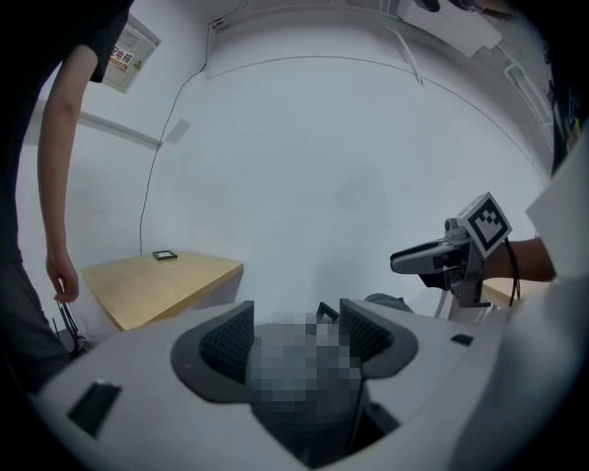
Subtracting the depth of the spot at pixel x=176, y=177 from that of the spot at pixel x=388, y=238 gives -12 centimeters.
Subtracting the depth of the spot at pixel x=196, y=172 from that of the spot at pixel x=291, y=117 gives -11 centimeters.
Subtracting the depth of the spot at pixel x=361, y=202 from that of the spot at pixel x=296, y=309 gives 11 centimeters.
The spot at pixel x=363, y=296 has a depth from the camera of 67 centimeters.
